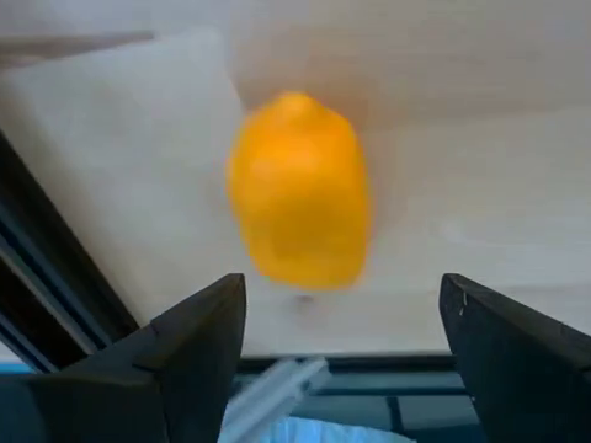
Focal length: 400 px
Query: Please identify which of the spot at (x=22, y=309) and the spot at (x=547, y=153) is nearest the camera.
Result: The spot at (x=547, y=153)
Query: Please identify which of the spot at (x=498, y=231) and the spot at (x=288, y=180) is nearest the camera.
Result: The spot at (x=288, y=180)
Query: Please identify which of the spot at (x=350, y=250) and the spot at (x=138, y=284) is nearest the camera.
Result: The spot at (x=350, y=250)
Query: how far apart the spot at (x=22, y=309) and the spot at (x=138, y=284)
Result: 70 mm
